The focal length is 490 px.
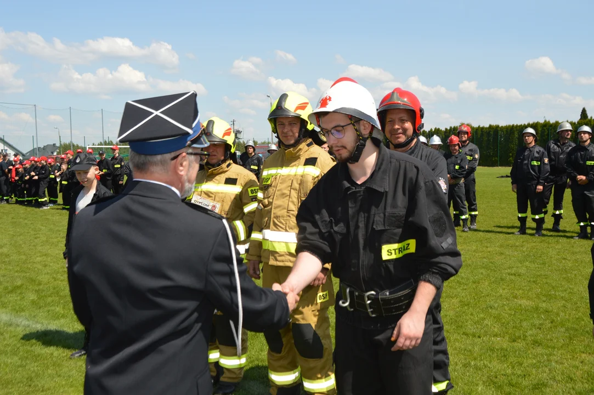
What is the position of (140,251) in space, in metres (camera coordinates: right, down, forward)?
(-0.60, 0.21, 1.90)

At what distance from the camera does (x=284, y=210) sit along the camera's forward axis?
434cm

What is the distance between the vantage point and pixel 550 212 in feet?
55.0

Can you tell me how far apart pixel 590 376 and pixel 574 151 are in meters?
8.44

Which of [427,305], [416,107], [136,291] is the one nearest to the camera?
[136,291]

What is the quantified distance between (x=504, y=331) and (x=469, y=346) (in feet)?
2.54

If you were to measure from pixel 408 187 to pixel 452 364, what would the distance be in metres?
3.21

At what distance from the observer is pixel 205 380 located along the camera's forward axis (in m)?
2.11

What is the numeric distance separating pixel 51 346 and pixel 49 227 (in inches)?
425

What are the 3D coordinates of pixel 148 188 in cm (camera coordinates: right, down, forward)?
(-60, -4, 201)

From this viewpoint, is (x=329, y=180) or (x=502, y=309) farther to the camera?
(x=502, y=309)

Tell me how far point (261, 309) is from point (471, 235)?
38.0ft

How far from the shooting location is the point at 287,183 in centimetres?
442

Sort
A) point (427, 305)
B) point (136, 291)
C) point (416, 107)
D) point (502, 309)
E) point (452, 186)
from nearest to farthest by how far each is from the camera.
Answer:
1. point (136, 291)
2. point (427, 305)
3. point (416, 107)
4. point (502, 309)
5. point (452, 186)

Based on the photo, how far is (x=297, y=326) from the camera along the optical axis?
161 inches

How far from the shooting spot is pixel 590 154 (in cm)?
1136

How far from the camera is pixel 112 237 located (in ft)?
6.38

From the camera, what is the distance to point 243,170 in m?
5.18

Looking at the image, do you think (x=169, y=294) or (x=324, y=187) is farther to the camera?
(x=324, y=187)

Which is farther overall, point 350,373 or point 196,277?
point 350,373

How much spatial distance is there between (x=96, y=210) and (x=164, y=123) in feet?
1.51

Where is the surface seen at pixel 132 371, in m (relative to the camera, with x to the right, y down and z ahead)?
(-0.64, 0.68, 1.93)

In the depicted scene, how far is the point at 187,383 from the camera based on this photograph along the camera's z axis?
2.01 meters
